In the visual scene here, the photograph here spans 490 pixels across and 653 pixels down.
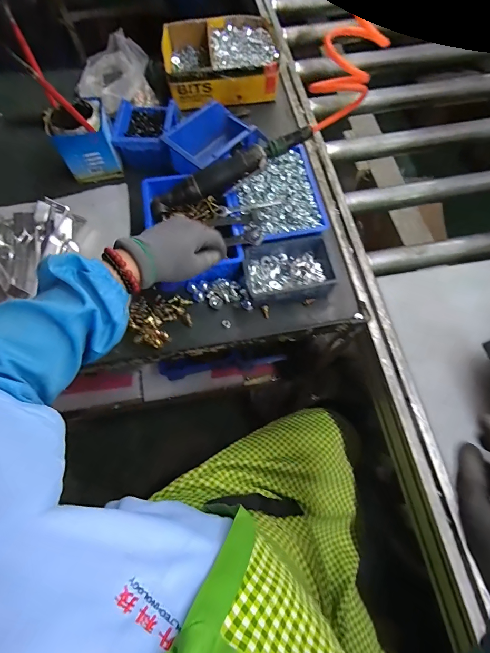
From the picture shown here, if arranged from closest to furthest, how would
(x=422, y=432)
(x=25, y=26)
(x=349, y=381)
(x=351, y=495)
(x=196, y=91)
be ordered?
1. (x=422, y=432)
2. (x=351, y=495)
3. (x=196, y=91)
4. (x=349, y=381)
5. (x=25, y=26)

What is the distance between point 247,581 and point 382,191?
705mm

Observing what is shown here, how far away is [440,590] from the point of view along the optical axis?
1.438 feet

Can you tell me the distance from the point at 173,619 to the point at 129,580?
32mm

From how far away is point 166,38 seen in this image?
719mm

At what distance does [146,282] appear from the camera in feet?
1.188

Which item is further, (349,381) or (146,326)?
(349,381)

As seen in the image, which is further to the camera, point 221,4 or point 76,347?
point 221,4

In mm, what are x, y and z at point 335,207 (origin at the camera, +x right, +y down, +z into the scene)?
(178, -236, 633)

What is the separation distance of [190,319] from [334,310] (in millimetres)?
238

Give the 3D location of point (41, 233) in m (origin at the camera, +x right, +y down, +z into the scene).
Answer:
(-0.353, -0.161, 0.555)

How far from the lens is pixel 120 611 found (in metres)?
0.171

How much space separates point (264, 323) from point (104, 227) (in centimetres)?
34.8

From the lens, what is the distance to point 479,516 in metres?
0.246

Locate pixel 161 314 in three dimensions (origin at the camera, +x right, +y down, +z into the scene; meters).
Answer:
(-0.137, -0.020, 0.524)

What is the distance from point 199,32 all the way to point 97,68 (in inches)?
9.94

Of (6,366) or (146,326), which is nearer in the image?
(6,366)

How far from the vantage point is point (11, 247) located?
1.794ft

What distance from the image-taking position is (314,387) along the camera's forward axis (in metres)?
1.108

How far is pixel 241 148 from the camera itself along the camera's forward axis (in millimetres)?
533

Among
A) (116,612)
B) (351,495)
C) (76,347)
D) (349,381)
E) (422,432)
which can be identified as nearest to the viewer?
(116,612)

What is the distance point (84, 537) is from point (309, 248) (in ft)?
1.605

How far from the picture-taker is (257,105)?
71.8 cm
